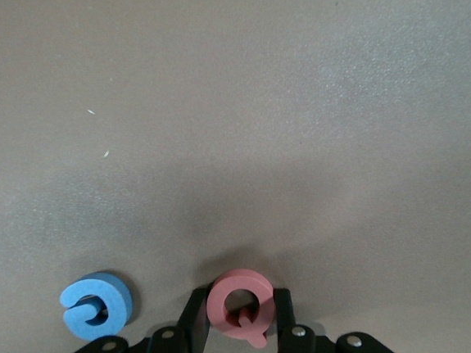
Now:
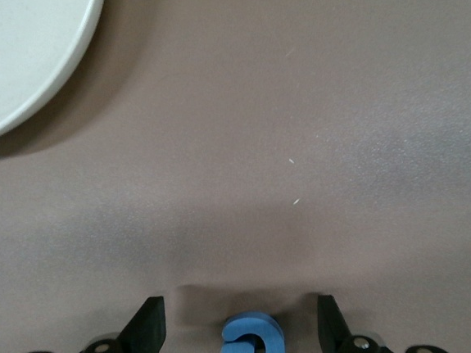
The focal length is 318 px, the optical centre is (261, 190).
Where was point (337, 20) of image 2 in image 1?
out of view
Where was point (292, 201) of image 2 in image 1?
[103, 154]
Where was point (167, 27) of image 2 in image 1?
out of view
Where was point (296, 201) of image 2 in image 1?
[107, 154]
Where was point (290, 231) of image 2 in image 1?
[108, 186]
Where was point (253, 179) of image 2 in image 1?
[58, 140]
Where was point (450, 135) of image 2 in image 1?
[249, 54]
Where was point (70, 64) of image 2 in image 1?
out of view
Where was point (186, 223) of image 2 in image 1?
[1, 199]
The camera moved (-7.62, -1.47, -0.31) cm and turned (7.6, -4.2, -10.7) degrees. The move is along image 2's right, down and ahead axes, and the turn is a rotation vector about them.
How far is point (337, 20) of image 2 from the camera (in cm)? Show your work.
In image 1: out of view, so can't triangulate
Depth: about 15.8 cm
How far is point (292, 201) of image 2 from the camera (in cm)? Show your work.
In image 1: (103, 154)
Lens distortion: small
With the camera's turn undone = (103, 154) rotated by (-7.6, 4.2, 10.7) degrees = (138, 171)
Parallax in x = 138 - 292 = -154 px
Pixels from centre = 138 - 261 = -123 px
Depth = (focal length * move right - pixels from centre * move ahead) / parallax = (318 * (-7.62) - (-123) * (-0.31)) / (-154) = (-2423.16 - 38.13) / (-154) = -2461.29 / (-154) = 16.0 cm
